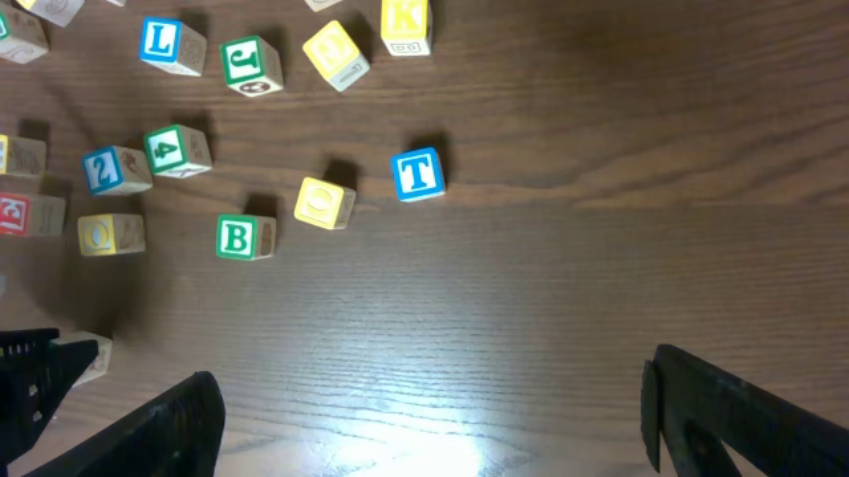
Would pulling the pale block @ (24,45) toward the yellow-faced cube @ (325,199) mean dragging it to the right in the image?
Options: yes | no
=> yes
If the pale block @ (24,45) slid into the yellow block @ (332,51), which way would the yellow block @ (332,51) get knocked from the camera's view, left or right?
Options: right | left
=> right
